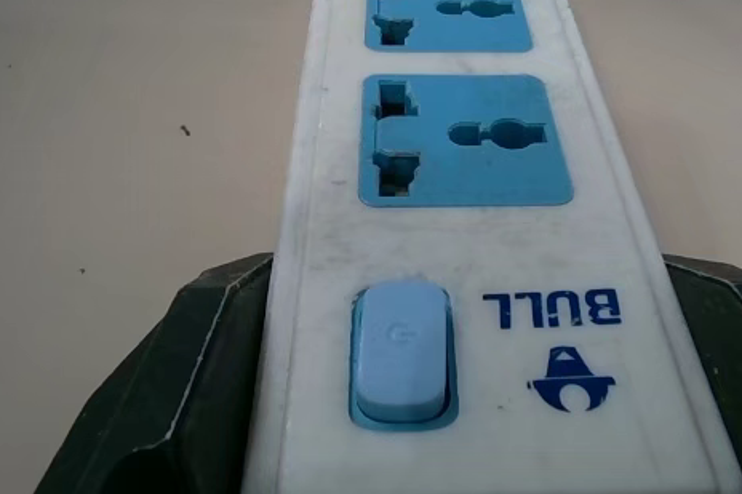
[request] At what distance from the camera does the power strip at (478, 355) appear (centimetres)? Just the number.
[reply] 7.2
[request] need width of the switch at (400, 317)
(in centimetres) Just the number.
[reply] 1.1
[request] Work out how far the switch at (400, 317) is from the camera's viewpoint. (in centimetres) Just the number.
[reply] 7.3
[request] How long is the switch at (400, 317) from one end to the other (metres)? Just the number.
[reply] 0.016
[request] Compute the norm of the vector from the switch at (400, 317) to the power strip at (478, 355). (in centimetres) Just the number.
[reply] 1.0
